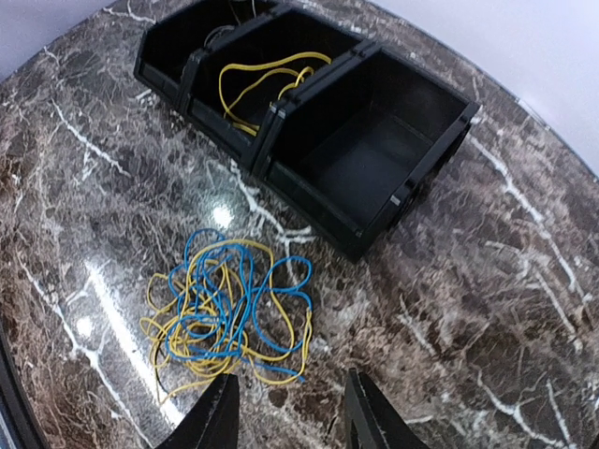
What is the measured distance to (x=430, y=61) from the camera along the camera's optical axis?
0.376 meters

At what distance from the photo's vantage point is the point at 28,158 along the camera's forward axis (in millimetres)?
354

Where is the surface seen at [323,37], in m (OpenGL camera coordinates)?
(0.036, 0.209, -0.316)

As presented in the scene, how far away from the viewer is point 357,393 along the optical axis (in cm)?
8.3

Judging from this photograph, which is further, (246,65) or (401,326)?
(246,65)

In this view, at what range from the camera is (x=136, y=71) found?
1.144ft

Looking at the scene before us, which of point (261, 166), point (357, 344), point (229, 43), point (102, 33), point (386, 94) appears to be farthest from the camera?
point (102, 33)

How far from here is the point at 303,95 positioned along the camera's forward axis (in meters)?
0.248

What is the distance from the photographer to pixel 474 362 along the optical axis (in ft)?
0.756

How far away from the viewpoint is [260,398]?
9.15 inches

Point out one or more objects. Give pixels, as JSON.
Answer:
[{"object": "cables", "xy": [226, 313]}]

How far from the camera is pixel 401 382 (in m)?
0.231

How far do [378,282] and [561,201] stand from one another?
0.256 metres

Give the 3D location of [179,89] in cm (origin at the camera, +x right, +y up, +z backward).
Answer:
(-11.8, 14.3, -30.4)

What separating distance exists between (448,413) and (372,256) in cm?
15.6

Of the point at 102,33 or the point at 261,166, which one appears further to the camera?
the point at 102,33

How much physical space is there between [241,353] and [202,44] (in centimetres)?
39.5

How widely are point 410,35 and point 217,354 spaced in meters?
0.486
